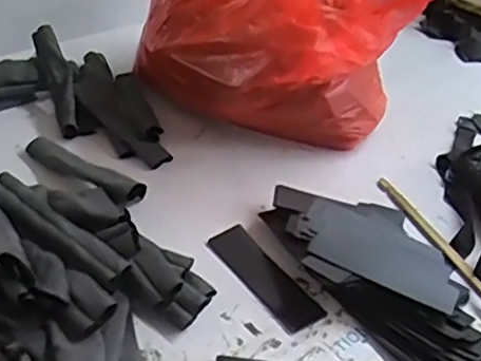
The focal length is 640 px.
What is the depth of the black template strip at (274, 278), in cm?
67.6
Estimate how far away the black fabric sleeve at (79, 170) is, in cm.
76.4
